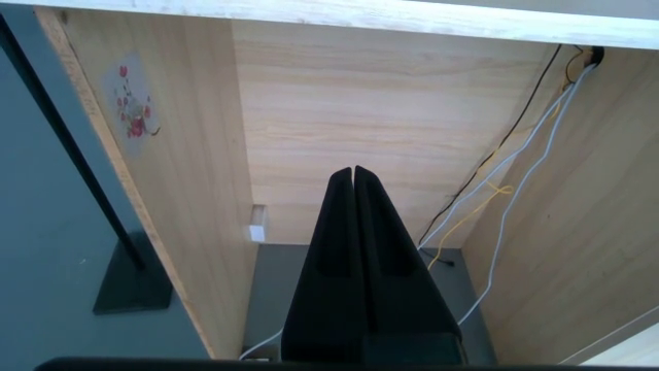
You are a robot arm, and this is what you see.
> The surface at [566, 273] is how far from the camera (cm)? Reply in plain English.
Seen from the camera, the surface at [566, 273] lies at a depth of 75 cm.
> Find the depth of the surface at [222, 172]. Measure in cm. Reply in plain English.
From where the picture was taken, the surface at [222, 172] is about 67 cm away.
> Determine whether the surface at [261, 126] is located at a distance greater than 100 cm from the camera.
no
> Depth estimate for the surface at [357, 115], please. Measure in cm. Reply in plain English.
The z-distance from the camera to the surface at [357, 115] is 82 cm.
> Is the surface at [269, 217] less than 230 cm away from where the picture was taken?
yes
